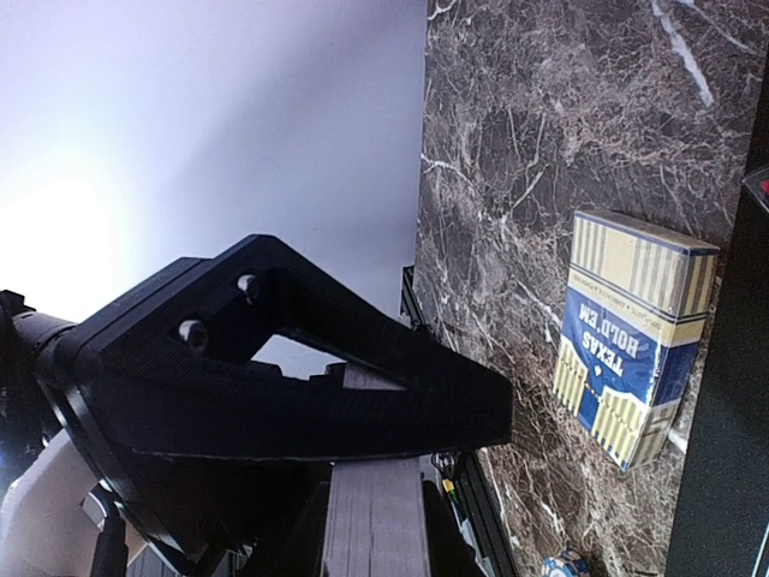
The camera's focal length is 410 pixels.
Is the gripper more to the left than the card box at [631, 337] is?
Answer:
yes
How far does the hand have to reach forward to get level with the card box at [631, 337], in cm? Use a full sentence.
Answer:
Depth-wise, along the approach, the card box at [631, 337] lies in front of the fingers by 4.8 centimetres.
